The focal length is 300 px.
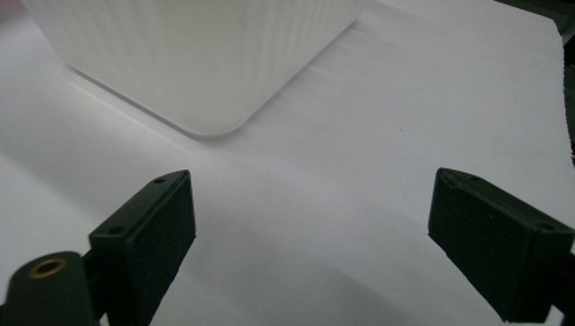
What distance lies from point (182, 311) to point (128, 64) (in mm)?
112

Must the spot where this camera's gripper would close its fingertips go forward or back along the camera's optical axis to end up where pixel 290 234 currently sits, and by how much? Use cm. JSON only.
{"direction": "forward", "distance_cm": 2.2}

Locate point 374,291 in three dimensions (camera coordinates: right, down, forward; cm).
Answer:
(3.7, 5.4, 12.4)

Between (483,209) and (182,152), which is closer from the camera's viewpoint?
(483,209)

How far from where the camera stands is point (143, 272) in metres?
0.062

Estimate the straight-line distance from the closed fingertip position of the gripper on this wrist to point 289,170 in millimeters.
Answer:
45

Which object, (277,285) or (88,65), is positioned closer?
(277,285)

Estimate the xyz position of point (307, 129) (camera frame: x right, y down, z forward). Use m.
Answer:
(0.013, -0.021, 0.178)

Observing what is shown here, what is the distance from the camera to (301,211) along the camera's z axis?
0.468 ft

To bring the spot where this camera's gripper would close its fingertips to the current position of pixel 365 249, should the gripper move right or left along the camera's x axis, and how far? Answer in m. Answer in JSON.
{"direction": "right", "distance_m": 0.027}

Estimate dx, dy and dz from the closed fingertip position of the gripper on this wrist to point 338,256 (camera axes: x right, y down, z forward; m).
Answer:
(0.014, 0.033, 0.019)

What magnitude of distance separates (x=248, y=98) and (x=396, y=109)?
0.353 feet

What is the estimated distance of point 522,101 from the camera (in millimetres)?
231

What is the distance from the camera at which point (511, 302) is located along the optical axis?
68 mm

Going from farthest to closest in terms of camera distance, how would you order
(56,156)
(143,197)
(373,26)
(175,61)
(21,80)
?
(373,26), (21,80), (56,156), (175,61), (143,197)

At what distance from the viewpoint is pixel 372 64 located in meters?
0.234

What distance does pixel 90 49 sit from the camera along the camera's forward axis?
0.149 meters

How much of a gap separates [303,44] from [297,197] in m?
0.096

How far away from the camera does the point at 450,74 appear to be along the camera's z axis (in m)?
0.242

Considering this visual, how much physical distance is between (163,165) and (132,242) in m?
0.096

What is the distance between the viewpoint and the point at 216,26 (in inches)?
4.16

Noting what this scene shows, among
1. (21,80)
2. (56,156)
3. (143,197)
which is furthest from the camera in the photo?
(21,80)

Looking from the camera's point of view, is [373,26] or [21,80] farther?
[373,26]

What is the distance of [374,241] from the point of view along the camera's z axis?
13.8 centimetres

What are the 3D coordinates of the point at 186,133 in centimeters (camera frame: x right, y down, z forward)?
(-5.5, -1.7, 16.3)

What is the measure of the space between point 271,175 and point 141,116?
0.083m

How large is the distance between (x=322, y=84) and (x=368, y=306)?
14.4 cm
